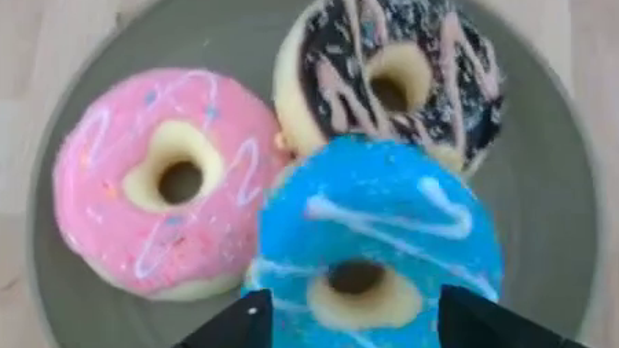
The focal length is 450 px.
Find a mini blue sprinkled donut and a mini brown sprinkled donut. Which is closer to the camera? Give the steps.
Mini blue sprinkled donut: at (369, 213), depth ≈ 11.5 cm
Mini brown sprinkled donut: at (387, 73), depth ≈ 15.0 cm
Comparison: 11.5 < 15.0
Closer: mini blue sprinkled donut
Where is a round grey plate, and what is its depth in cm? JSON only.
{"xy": [213, 28], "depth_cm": 18.1}
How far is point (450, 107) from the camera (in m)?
0.147
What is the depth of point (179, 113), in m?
0.152
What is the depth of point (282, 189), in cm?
12.0
